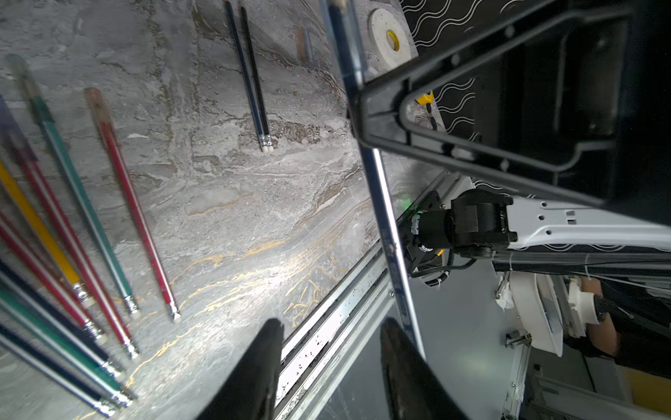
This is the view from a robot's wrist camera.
The spot at column 276, row 6 is at a depth of 0.328m.
The spot at column 60, row 75 is at a depth of 0.189m.
The spot at column 446, row 370 is at a depth of 0.481m.
The spot at column 64, row 44 is at a depth of 0.192m.
The spot at column 395, row 71 is at a depth of 0.075m.
The spot at column 56, row 144 is at a depth of 0.185m.
